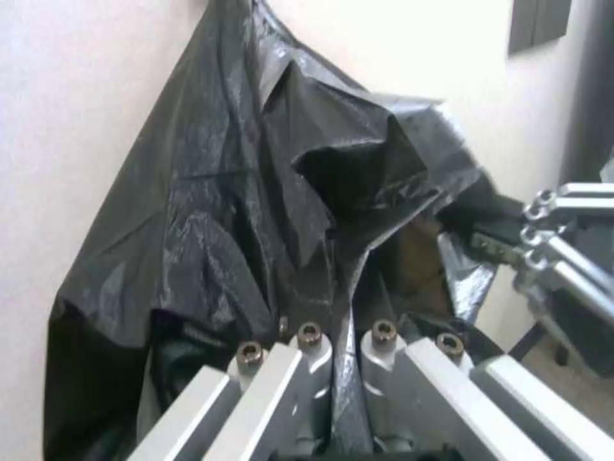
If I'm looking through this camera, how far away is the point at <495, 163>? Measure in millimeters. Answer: 593
